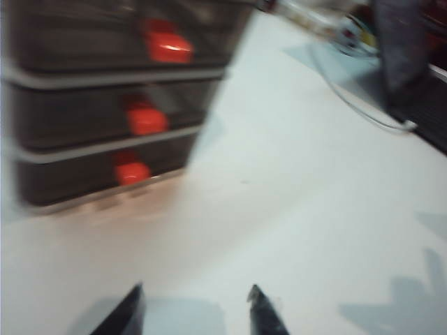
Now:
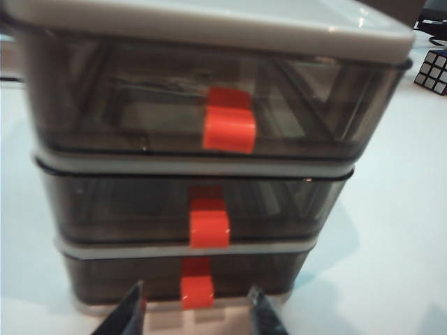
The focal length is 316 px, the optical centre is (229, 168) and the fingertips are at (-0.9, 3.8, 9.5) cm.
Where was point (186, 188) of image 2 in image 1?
[117, 96]
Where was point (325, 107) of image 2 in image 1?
[206, 30]
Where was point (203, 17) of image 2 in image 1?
out of view
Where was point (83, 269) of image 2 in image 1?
[40, 173]
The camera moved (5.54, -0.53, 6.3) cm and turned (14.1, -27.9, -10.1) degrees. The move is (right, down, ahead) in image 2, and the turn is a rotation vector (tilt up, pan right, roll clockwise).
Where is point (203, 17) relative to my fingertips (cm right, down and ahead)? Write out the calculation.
In image 1: out of view, so can't triangulate
Depth ~ 9.4 cm
Right of the camera = (x - centre x) * depth / focal length = (203 - 229) * 9.4 / 316 = -0.8 cm
Down from the camera = (y - centre y) * depth / focal length = (17 - 168) * 9.4 / 316 = -4.5 cm
Offset = (right, down, depth) - fingertips = (-0.8, -4.5, 9.4) - (-0.9, 3.8, 9.5) = (0.1, -8.3, -0.1) cm
Would the fingertips close on that exact spot? no
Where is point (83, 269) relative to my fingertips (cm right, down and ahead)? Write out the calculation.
In image 1: (40, 173)
Lens distortion: small
Corrected for the turn = (40, 173) rotated by (-14.1, 27.9, 10.1) degrees = (206, 230)
Parallax in x = 206 - 83 = 123 px
Pixels from centre = 206 - 229 = -23 px
Depth = (focal length * move right - pixels from centre * move ahead) / parallax = (316 * 5.54 - (-23) * 6.3) / 123 = (1750.64 - (-144.9)) / 123 = 1895.54 / 123 = 15.4 cm
Right of the camera = (x - centre x) * depth / focal length = (83 - 229) * 15.4 / 316 = -7.1 cm
Down from the camera = (y - centre y) * depth / focal length = (269 - 168) * 15.4 / 316 = 4.9 cm
Offset = (right, down, depth) - fingertips = (-7.1, 4.9, 15.4) - (-0.9, 3.8, 9.5) = (-6.2, 1.1, 5.9) cm
Would the fingertips close on that exact spot? no
